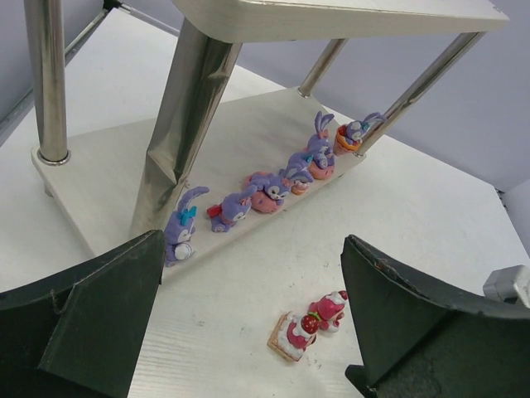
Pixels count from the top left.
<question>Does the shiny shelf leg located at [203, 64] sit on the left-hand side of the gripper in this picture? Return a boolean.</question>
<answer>true</answer>
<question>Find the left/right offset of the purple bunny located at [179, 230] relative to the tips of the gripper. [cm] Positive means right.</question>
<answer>-7.6</answer>
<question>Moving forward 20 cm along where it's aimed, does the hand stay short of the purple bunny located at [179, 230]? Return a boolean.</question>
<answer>false</answer>
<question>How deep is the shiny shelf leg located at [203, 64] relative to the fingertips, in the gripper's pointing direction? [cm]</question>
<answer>4.3</answer>
